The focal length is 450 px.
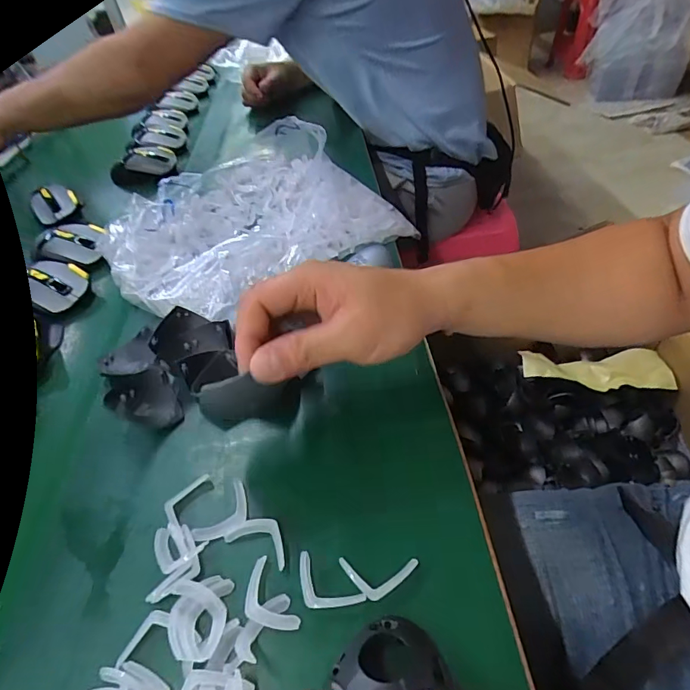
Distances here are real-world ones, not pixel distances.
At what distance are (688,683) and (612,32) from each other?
2.477 metres

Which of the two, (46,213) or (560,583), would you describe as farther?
(46,213)

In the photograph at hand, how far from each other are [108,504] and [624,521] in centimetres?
41.3

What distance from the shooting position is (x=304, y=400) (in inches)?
14.34

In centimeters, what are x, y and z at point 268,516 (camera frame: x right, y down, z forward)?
(-5.1, 11.5, 30.2)

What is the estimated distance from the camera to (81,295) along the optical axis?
1.621ft

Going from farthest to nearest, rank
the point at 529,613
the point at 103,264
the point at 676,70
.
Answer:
1. the point at 676,70
2. the point at 103,264
3. the point at 529,613

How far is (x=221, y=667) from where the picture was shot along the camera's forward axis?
0.245 meters

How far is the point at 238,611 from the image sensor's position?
10.52 inches

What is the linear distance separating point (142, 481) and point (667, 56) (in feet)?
8.541

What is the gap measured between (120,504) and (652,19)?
2.566m

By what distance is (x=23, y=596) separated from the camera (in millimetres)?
289

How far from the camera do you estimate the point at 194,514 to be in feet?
1.007

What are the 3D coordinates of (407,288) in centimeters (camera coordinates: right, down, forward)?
(4.1, -3.7, 29.6)

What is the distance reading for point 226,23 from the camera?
0.602 meters

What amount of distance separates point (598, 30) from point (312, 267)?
97.01 inches

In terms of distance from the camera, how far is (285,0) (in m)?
0.614

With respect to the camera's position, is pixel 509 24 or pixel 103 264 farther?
pixel 509 24

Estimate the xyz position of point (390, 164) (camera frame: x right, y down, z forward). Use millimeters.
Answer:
(82, -327, 813)

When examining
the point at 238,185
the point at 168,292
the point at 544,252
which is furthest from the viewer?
the point at 238,185

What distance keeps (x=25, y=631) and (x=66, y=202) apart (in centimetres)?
56.5

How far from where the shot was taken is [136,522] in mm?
310
